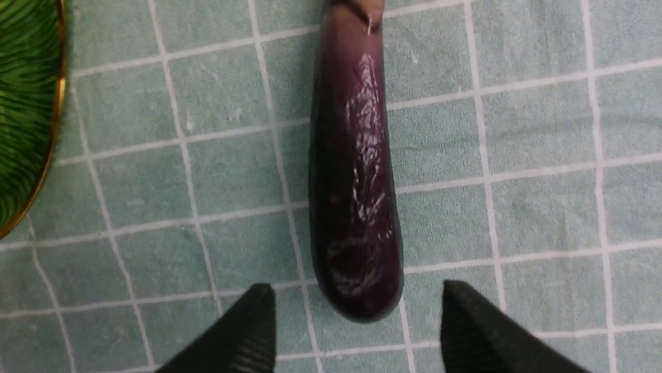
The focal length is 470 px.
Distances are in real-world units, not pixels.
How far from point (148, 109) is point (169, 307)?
4.11 inches

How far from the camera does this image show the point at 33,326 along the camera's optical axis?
0.871ft

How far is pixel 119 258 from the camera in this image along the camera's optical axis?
9.79 inches

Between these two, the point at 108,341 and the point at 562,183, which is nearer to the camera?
the point at 562,183

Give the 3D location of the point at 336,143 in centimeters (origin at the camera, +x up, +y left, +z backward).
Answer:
(2.1, 0.2, -18.8)

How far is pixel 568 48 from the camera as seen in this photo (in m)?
0.201

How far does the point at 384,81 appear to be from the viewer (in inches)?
7.61

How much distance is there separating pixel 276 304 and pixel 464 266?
9.6 centimetres

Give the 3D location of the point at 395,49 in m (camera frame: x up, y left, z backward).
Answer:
(0.065, -0.025, -0.211)

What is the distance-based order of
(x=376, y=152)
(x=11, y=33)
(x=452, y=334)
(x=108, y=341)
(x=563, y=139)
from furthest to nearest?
(x=108, y=341)
(x=11, y=33)
(x=563, y=139)
(x=376, y=152)
(x=452, y=334)

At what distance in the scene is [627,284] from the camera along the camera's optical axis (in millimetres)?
217

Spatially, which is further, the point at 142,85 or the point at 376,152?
the point at 142,85

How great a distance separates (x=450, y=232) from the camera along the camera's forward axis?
223 mm

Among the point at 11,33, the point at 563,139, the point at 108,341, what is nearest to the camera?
the point at 563,139

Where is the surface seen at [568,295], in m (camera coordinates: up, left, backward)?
(-0.047, -0.107, -0.222)

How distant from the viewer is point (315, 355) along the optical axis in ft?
0.806

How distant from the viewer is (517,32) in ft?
0.665

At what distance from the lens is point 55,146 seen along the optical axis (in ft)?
0.777

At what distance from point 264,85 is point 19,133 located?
0.129 meters

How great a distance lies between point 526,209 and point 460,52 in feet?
0.253

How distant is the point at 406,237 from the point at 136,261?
142 mm

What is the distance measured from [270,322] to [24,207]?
0.196 metres

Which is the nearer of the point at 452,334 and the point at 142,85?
the point at 452,334
